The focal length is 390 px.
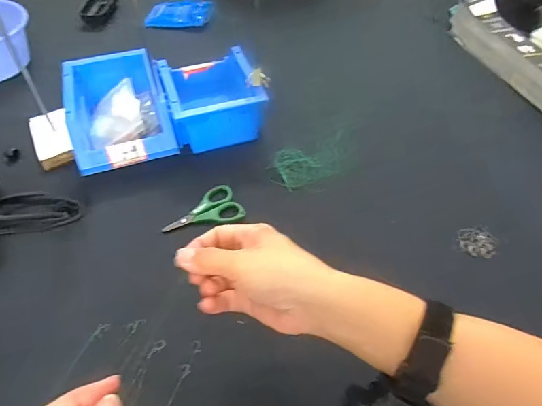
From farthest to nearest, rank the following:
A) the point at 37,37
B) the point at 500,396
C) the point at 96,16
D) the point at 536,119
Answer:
the point at 96,16
the point at 37,37
the point at 536,119
the point at 500,396

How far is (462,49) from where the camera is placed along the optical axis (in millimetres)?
767

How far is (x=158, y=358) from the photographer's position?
1.251 ft

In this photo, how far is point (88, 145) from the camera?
52.1cm

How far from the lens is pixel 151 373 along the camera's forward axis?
37.1 cm

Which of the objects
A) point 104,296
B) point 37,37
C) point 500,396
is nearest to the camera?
point 500,396

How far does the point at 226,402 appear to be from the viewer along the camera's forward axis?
0.36 metres

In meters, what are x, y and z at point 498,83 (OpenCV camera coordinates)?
(0.413, -0.218, 0.703)

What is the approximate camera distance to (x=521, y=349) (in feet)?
0.84

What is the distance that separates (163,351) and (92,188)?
273mm

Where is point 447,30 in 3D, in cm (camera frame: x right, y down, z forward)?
(35.7, -35.0, 78.6)

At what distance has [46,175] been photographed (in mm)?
543

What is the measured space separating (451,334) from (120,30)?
2.872 feet

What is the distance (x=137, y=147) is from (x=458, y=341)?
428 mm

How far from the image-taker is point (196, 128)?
534 millimetres

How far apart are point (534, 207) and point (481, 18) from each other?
14.40 inches

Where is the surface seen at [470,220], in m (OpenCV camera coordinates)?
(0.414, 0.037, 0.803)

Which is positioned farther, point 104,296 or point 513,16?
point 513,16

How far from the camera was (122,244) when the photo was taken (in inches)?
22.62

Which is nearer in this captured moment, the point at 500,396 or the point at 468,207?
the point at 500,396

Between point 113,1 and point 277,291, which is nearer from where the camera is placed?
point 277,291

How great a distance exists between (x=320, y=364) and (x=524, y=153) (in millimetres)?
531

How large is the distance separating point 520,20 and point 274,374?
855 mm
